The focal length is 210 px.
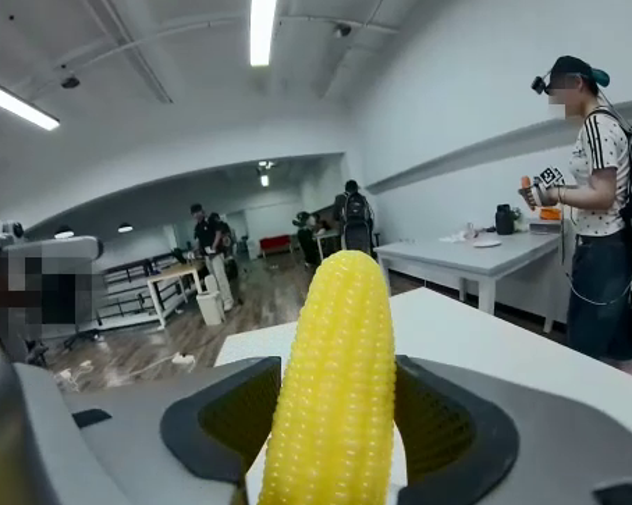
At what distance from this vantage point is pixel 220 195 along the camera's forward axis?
5632 millimetres

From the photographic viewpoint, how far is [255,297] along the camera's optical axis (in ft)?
11.408

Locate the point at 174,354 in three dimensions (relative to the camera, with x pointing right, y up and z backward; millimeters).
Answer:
(-1517, -1068, -1920)

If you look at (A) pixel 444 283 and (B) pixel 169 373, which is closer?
(B) pixel 169 373

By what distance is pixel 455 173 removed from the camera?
1.672 m

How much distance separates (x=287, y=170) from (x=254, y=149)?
2962 mm

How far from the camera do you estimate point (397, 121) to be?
7.074ft

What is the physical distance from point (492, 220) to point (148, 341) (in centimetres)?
404.5

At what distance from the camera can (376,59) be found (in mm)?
2085

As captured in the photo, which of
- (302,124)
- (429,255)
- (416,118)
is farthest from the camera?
(302,124)

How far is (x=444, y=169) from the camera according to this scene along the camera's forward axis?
1.787m

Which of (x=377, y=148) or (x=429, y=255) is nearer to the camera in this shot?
(x=429, y=255)

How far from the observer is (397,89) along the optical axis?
195.9 centimetres

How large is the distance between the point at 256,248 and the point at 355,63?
4.886 metres

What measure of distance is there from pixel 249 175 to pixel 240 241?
1.880 m

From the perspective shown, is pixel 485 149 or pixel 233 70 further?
pixel 233 70

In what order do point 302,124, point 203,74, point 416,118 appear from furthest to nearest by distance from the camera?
point 302,124, point 203,74, point 416,118

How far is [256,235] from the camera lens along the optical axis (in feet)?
19.258

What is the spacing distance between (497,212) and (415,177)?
1246 millimetres

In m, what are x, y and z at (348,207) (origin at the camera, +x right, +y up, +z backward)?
(0.417, 0.575, -2.645)

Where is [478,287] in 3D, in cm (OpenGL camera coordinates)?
(154.8, -34.0, -167.0)

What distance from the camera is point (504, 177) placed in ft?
3.952

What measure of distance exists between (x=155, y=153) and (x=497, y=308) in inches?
188.09
